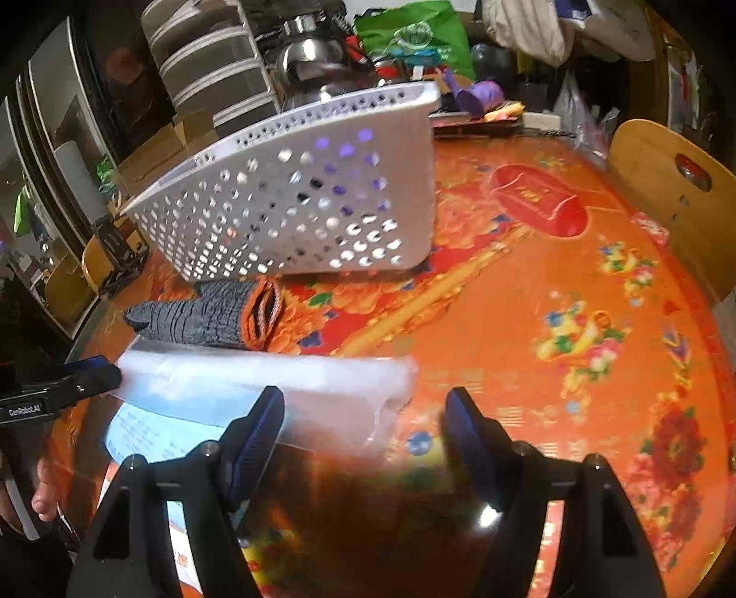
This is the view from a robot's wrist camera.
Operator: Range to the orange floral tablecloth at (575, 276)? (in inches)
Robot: 6.8 inches
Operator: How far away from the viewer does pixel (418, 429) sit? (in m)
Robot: 0.138 meters
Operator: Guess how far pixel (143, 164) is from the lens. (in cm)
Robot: 37.0 centimeters
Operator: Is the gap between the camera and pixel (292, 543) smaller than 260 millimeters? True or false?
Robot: true
